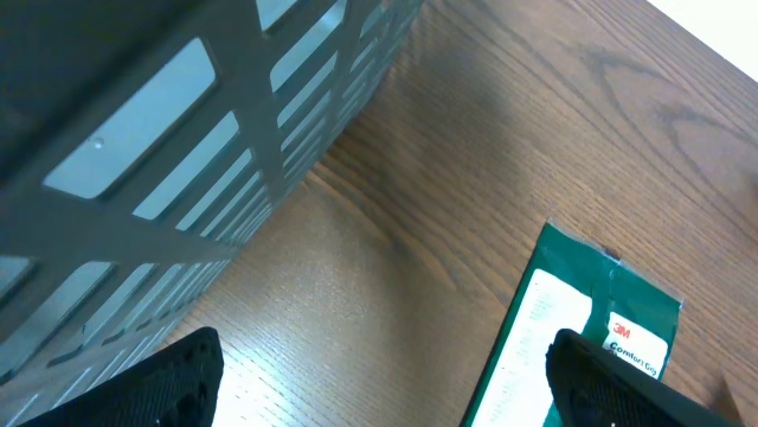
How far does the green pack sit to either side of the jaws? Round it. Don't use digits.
right by six inches
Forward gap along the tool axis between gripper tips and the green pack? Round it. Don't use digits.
seven inches
